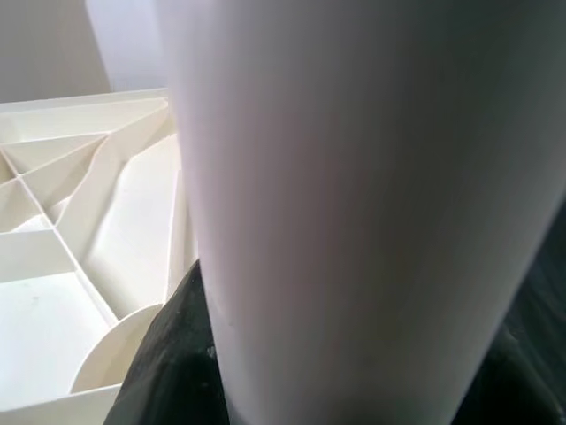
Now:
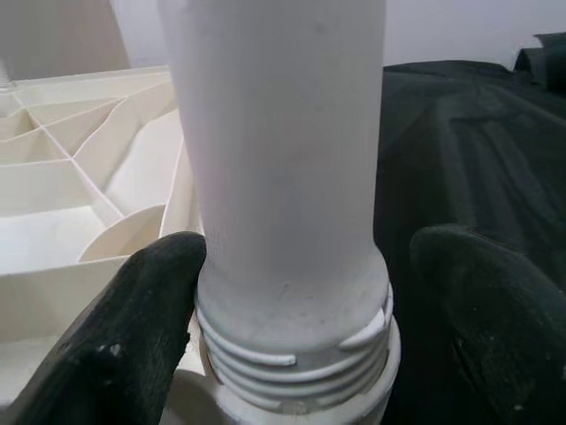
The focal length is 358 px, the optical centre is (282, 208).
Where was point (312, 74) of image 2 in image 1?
out of view
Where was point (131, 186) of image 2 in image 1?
[120, 258]
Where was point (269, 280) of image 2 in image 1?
out of view
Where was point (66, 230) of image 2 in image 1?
[49, 323]
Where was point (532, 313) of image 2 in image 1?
out of view
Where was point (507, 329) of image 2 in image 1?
out of view
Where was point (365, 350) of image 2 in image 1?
out of view
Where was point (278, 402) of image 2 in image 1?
out of view
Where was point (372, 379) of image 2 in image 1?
out of view
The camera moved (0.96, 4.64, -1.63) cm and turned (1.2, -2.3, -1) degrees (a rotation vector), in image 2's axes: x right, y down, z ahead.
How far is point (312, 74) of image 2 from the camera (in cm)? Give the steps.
In image 1: out of view, so can't triangulate
Estimated depth ~ 5.0 cm
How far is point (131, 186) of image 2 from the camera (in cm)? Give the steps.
In image 1: (120, 258)
Lens distortion: small
With the camera's turn undone = (120, 258) rotated by (-1.2, 2.3, 1) degrees = (136, 262)
Shift in y = 262 - 186 = 76 px
Pixels from centre = 262 - 208 = 54 px
Depth = (focal length * move down - pixels from centre * move ahead) / shift = (358 * 4.64 - 54 * (-1.63)) / 76 = (1661.12 - (-88.02)) / 76 = 1749.14 / 76 = 23.0 cm
